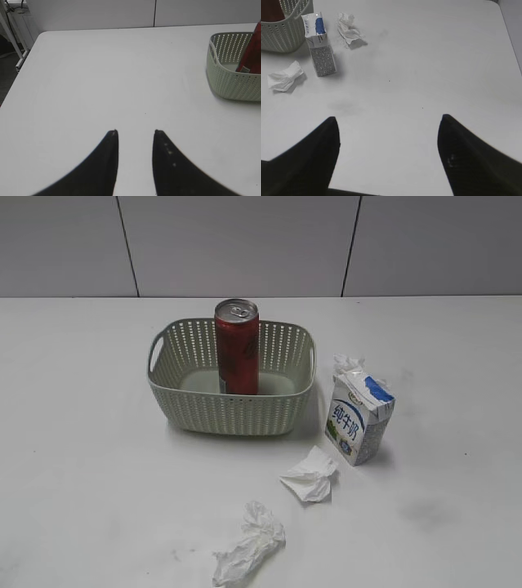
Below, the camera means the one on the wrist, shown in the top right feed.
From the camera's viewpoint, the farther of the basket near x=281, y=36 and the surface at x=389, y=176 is the basket near x=281, y=36.
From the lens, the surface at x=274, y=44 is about 41.6 cm away.
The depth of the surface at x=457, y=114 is 39.2 cm.
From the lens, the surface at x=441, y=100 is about 40.7 cm away.
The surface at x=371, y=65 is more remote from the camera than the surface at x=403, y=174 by 12.7 cm.
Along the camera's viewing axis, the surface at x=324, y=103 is 39.0 cm out.
